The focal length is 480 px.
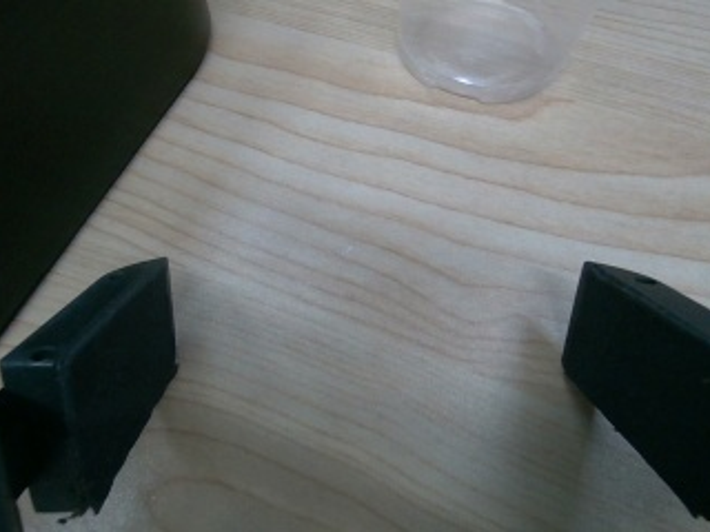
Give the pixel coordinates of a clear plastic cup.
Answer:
(482, 45)

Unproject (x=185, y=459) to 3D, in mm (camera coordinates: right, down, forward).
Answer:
(-33, 37, 90)

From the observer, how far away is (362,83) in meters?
0.14

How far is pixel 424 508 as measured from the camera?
3.52 inches

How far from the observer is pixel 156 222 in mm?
114

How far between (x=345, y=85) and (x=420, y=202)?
0.04m

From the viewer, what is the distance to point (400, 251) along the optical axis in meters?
0.11

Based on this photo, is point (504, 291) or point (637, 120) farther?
point (637, 120)

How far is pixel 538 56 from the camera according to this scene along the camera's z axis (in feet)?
0.47

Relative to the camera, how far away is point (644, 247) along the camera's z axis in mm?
118

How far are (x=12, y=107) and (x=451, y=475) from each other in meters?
0.11

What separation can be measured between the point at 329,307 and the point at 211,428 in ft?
0.12

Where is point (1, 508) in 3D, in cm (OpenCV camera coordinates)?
(-3.2, 2.2, 4.1)

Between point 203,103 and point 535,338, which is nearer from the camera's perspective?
point 535,338

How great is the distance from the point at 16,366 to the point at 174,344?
0.04 meters

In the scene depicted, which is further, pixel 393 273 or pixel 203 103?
pixel 203 103

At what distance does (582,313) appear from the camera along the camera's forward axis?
3.44 inches

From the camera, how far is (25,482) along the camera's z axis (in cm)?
5.7
